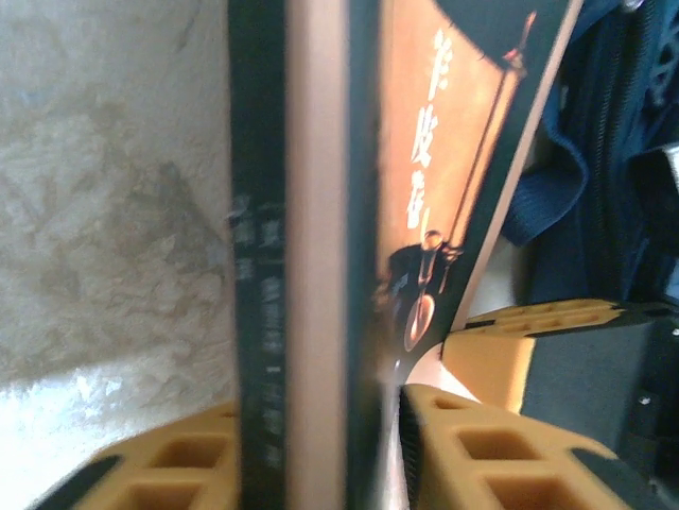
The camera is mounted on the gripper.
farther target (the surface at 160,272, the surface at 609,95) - The surface at 609,95
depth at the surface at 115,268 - 10 cm
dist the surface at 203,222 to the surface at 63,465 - 7 cm
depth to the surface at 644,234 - 18 cm
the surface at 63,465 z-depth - 10 cm
